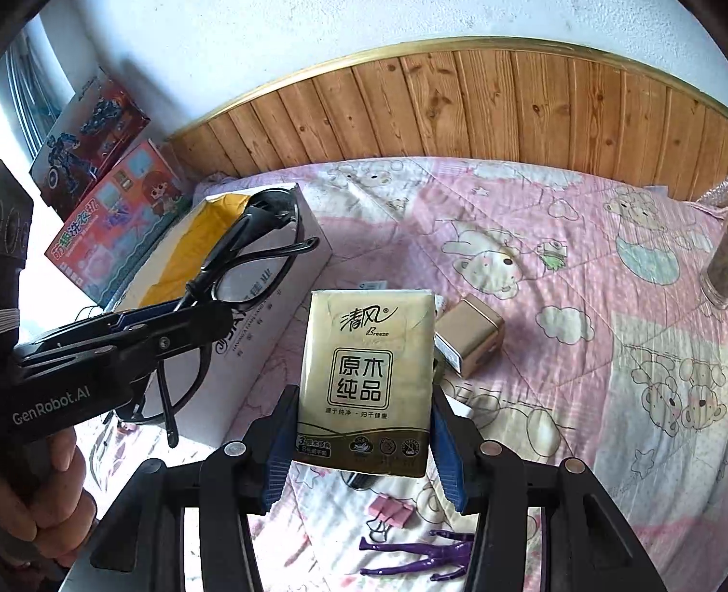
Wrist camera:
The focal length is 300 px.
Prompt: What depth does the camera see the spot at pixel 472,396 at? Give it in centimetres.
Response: 24.0 centimeters

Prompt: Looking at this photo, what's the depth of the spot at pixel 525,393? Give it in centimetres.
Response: 22.4 centimeters

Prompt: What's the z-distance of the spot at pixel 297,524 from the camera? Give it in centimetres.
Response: 20.4 centimeters

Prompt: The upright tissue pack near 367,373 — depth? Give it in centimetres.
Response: 10.7 centimeters

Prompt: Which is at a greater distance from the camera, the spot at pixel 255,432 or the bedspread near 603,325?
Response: The bedspread near 603,325

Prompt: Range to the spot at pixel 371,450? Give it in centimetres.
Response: 9.4 centimeters

